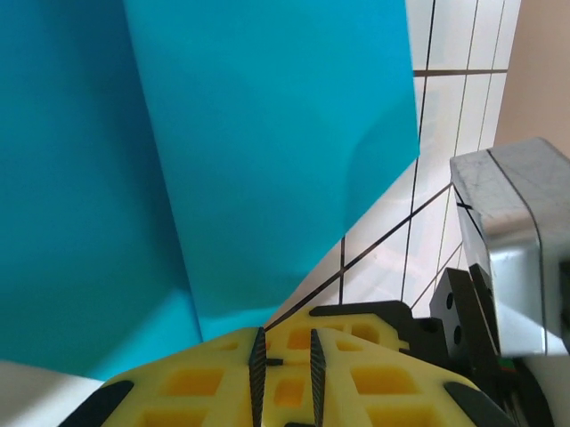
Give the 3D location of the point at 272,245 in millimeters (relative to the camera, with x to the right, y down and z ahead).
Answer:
(-4, 12, 141)

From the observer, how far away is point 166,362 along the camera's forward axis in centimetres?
7.0

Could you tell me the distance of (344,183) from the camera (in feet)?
0.57

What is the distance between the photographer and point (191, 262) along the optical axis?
0.361 ft

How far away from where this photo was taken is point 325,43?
139 mm

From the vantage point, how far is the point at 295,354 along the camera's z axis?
0.12 m

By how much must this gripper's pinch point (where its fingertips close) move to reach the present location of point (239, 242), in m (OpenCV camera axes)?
(-0.017, -0.025, 0.031)

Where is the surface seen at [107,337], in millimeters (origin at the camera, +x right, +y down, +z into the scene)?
(-47, 33, 93)

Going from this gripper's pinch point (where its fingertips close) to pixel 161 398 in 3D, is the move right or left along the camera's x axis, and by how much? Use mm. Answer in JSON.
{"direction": "left", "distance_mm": 22}

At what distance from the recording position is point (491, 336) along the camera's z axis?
113mm

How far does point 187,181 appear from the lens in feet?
0.34

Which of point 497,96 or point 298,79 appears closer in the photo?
point 298,79

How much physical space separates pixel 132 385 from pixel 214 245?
58mm

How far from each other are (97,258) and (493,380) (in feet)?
0.38

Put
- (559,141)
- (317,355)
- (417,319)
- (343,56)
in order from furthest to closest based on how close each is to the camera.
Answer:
(559,141), (343,56), (417,319), (317,355)

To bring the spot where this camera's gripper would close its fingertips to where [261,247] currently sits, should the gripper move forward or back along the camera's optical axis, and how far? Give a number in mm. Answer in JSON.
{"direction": "forward", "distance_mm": 42}

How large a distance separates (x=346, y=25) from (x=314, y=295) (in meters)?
0.12

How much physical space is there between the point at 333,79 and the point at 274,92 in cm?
3.8

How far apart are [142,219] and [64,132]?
0.03m

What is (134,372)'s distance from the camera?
66 mm

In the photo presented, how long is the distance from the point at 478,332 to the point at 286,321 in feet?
0.22

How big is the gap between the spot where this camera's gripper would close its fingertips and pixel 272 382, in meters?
0.03

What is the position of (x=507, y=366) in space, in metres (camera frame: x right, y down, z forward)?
(0.071, 0.048, 0.111)

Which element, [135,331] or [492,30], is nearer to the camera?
[135,331]

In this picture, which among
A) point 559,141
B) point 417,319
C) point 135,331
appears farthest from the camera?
point 559,141

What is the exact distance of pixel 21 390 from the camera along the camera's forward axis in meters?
0.08

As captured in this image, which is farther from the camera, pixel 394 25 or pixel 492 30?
pixel 492 30
